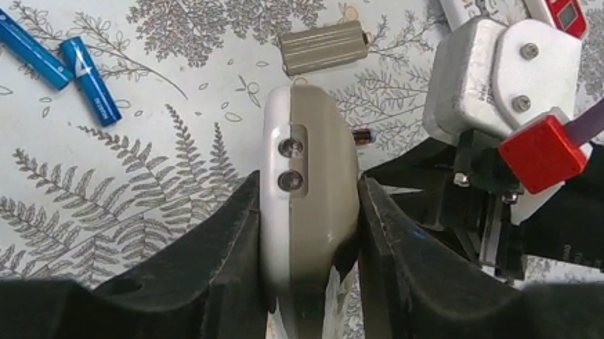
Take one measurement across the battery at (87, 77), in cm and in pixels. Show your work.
Real span ≈ 4.3 cm
Edges: (68, 39), (112, 124)
Span in pixels = √((112 − 68)² + (124 − 39)²) = 96 px
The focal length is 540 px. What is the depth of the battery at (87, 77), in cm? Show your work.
Distance = focal length × real span ÷ span in pixels = 540 × 4.3 ÷ 96 = 24.2 cm
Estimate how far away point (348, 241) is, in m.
0.116
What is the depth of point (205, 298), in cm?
6.9
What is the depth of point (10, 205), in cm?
23.5
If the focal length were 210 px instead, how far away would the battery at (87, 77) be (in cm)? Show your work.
Distance = focal length × real span ÷ span in pixels = 210 × 4.3 ÷ 96 = 9.4 cm
